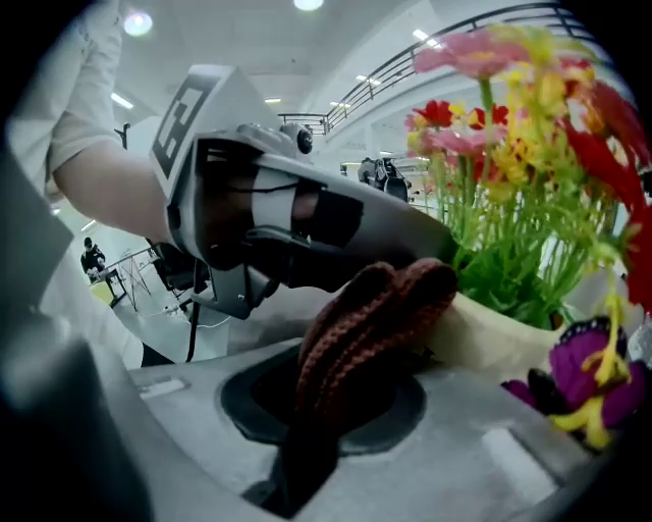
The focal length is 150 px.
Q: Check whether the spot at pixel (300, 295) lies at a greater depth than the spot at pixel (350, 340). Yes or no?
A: yes
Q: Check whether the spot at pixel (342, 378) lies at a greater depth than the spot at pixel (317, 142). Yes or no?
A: no
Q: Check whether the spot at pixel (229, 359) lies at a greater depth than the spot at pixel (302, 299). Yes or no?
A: no
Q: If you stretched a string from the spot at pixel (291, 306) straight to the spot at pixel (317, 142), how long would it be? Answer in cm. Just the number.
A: 574.4
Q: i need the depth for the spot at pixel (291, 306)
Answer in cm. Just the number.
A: 17.9
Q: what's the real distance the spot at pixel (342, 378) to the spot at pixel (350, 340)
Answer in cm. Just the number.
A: 2.0
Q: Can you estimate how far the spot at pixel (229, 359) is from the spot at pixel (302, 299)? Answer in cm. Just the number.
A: 12.3
